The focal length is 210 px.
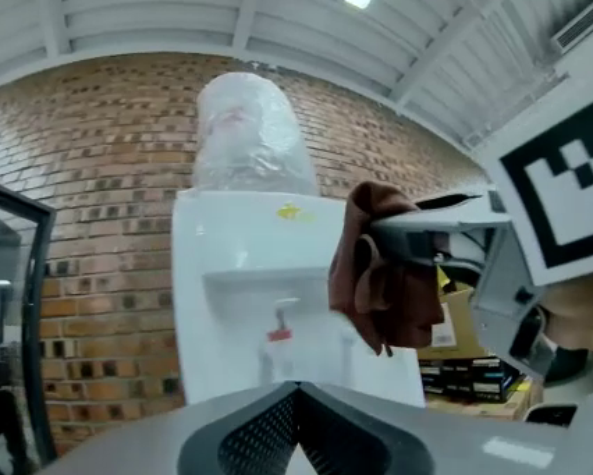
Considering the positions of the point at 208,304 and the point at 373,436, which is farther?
the point at 208,304

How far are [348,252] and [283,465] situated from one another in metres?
0.149

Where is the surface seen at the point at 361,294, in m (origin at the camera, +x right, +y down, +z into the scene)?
(0.051, 0.043, 0.155)

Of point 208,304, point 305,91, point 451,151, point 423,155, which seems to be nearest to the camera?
point 208,304

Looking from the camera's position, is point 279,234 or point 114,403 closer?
point 279,234

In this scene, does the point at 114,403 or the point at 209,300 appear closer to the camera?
the point at 209,300

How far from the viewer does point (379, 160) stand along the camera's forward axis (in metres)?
1.263

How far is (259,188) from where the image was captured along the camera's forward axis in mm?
328

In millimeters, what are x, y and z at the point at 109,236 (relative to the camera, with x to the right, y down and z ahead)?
(-577, -29, 528)

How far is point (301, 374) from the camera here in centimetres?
20.8

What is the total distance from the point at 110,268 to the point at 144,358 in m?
0.283

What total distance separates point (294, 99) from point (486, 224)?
4.702ft

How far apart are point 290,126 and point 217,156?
173 mm

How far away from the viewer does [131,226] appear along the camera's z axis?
0.568 metres

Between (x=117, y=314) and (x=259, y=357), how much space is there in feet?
1.711

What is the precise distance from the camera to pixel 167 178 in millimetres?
688

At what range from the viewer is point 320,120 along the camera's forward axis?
1217mm

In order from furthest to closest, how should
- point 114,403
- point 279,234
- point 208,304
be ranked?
point 114,403
point 279,234
point 208,304

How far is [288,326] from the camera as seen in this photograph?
230mm

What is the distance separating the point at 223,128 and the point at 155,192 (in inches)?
17.60

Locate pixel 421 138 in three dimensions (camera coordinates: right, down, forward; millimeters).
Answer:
(1185, -995, 1840)

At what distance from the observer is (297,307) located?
246mm

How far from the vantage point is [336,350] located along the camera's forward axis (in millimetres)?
236
